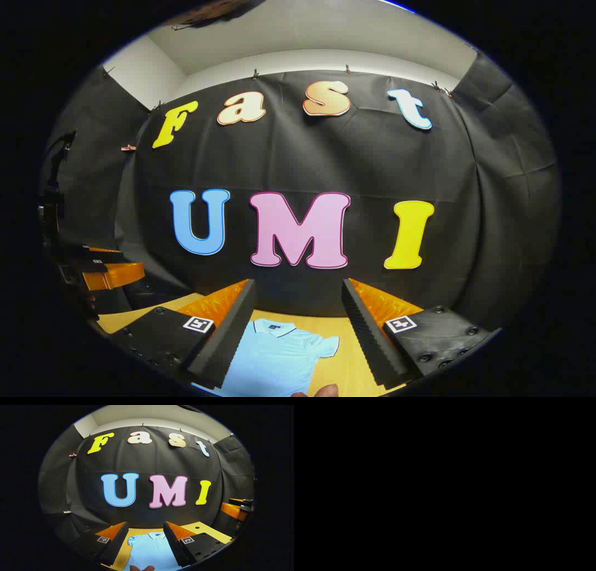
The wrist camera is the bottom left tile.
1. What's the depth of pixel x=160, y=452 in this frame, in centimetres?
60.0 centimetres.
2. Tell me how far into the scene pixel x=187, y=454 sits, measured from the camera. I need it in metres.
0.598 metres.
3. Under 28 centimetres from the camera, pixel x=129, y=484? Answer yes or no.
No.
